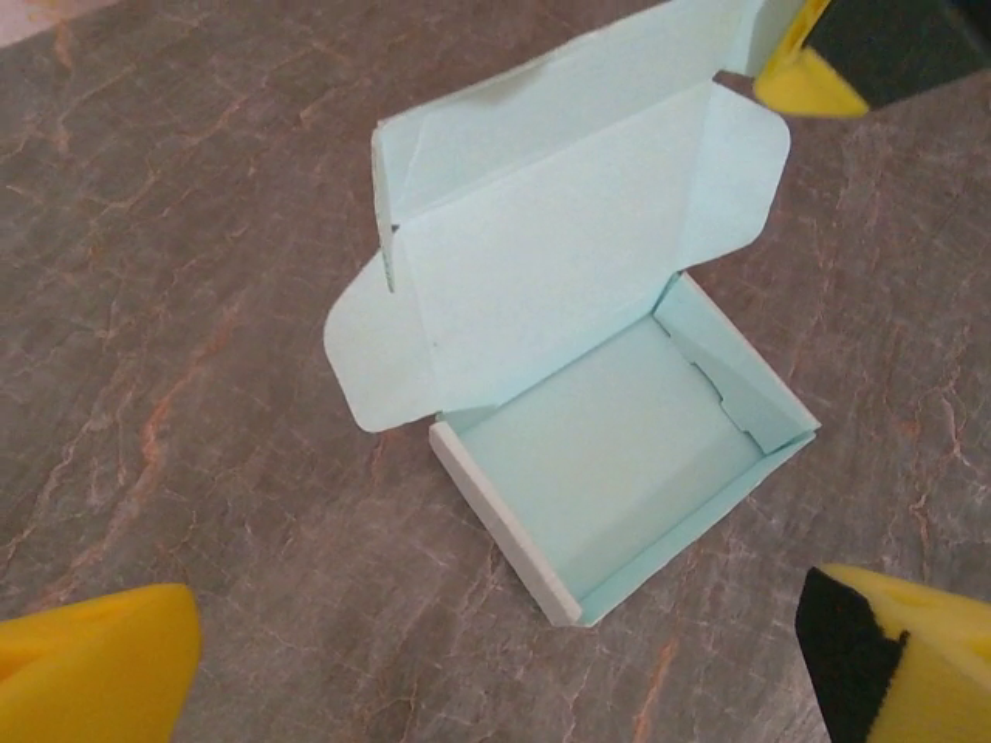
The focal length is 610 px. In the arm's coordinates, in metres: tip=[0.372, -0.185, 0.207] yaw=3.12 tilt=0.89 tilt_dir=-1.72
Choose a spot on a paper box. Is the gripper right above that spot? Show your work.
Paper box: pixel (524, 308)
Spot straight below the gripper: (435, 634)
Error right in the image ≈ 0.028 m
Error up in the image ≈ 0.122 m
Image right, in the arm's axes = (cos(yaw), sin(yaw)) = (cos(3.12), sin(3.12)) = (-1.000, 0.022)
Image up, in the arm's axes = (-sin(yaw), cos(yaw)) = (-0.022, -1.000)
Move = error right × image right + error up × image up = 0.028 × (-1.000, 0.022) + 0.122 × (-0.022, -1.000) = (-0.031, -0.121) m
Target = tip + move = (0.372, -0.185) + (-0.031, -0.121) = (0.341, -0.306) m
Length of the move = √((-0.031)² + (-0.121)²) = 0.125 m
Lined up (within 0.02 m)? 0.125 ≥ 0.02, so no
